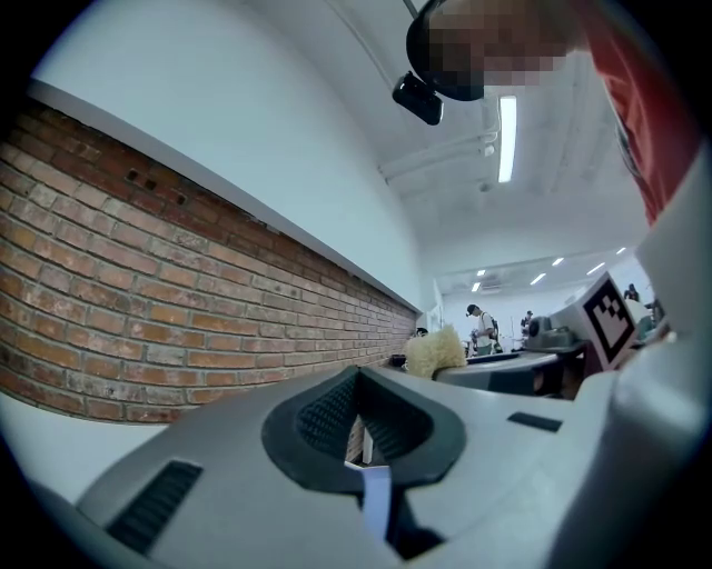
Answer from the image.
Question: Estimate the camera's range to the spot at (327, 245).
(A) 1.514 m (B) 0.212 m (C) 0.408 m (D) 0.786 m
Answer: D

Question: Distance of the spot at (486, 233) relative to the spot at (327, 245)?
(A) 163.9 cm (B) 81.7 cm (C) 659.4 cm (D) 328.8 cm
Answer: D

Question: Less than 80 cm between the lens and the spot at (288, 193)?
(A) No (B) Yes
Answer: B

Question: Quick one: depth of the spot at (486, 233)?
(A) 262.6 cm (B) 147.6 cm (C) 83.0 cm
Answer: A

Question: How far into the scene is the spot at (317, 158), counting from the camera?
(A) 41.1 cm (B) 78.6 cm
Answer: B

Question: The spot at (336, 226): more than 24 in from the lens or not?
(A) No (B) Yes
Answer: B

